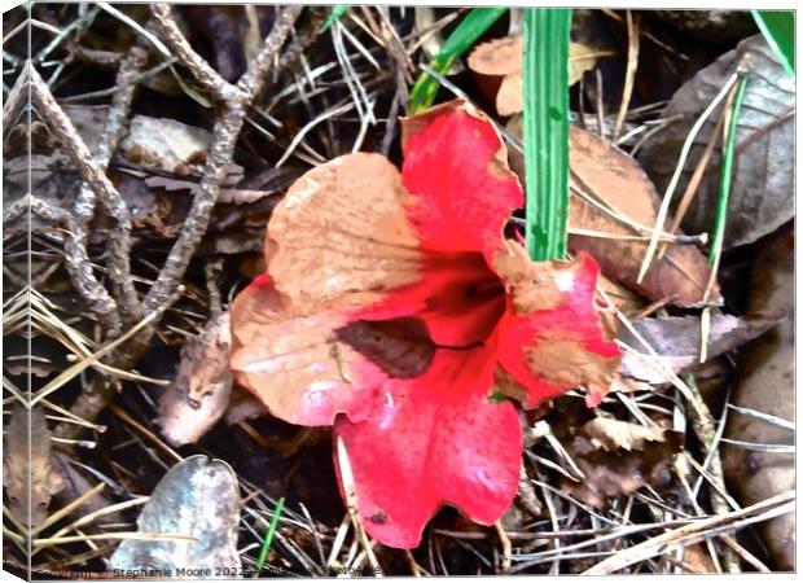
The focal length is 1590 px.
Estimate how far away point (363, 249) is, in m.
0.257
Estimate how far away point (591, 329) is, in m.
0.239
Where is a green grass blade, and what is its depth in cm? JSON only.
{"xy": [545, 130], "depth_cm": 25.8}
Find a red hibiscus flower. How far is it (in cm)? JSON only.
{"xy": [418, 323], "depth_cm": 26.1}
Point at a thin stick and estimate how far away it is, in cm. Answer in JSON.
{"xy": [678, 176], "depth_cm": 26.6}
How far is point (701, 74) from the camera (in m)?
0.267
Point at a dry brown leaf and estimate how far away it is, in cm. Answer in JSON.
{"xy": [767, 397], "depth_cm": 26.6}
